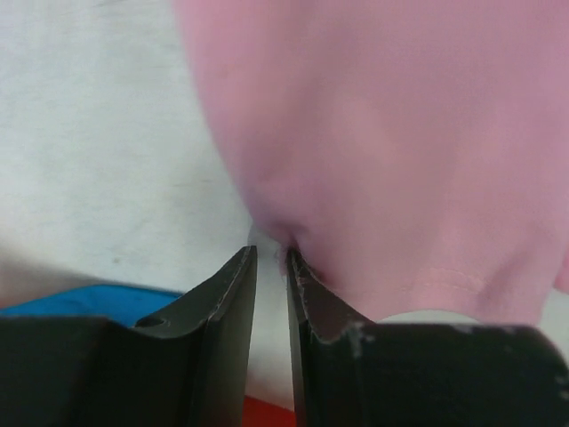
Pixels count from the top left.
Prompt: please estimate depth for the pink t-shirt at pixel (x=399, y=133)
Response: 4.6 inches

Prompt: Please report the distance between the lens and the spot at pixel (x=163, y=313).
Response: 3.1 inches

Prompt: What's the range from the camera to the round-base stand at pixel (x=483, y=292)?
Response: I don't see the round-base stand anywhere in the frame.

